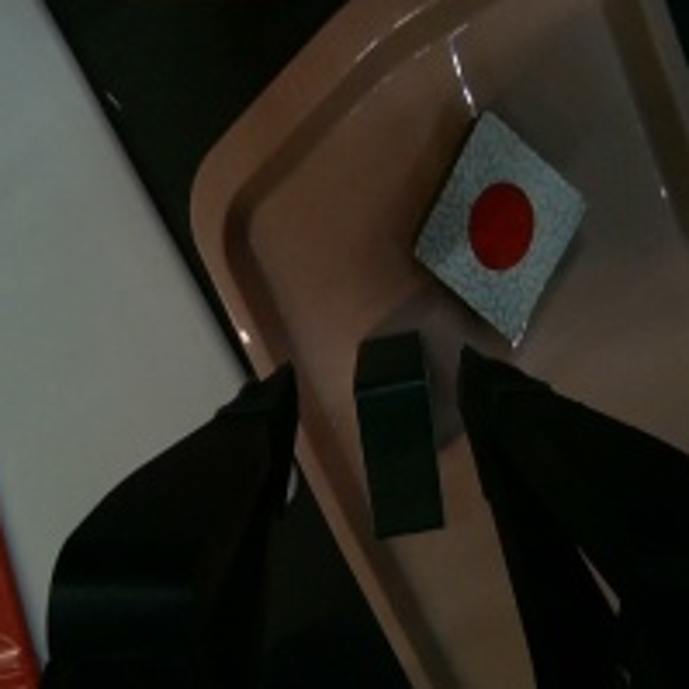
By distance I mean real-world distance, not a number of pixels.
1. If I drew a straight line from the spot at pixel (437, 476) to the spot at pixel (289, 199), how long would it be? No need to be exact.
Approx. 79 millimetres.
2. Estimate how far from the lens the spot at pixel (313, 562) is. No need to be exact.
Approx. 196 millimetres.
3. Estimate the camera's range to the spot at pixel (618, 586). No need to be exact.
Approx. 75 millimetres.
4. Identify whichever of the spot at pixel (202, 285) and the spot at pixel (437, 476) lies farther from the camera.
The spot at pixel (202, 285).
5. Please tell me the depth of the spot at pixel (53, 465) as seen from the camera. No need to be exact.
Approx. 189 millimetres.
